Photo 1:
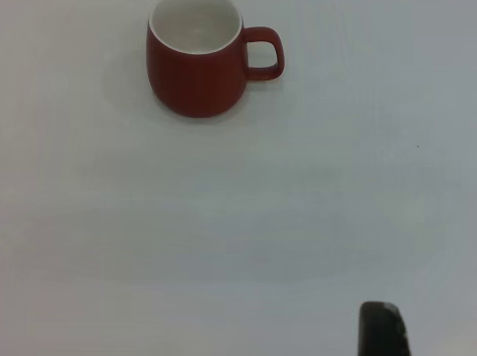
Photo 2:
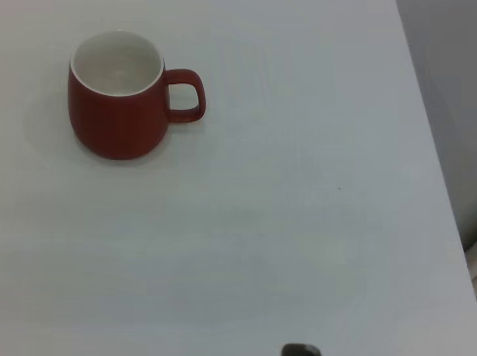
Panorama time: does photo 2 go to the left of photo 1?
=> no
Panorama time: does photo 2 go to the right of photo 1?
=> yes
